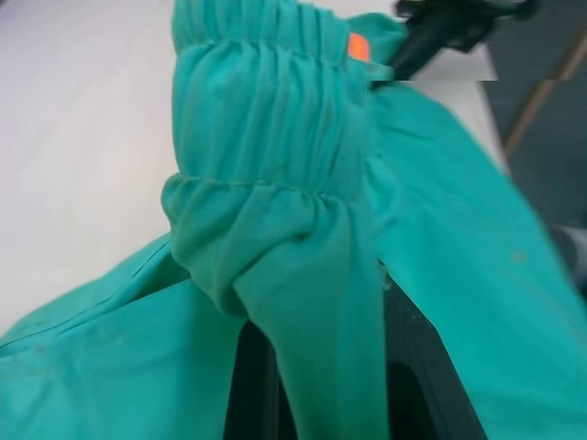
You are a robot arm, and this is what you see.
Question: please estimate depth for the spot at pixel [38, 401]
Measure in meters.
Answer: Somewhere near 0.142 m.

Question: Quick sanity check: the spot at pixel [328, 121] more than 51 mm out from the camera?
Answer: Yes.

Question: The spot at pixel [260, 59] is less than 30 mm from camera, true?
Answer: No.

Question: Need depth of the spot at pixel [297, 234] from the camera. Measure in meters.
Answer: It's 0.064 m away.

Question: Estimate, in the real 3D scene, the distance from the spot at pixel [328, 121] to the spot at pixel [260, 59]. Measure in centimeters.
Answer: Close to 1.8 cm.

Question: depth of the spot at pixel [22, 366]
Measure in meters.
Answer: Its depth is about 0.148 m.

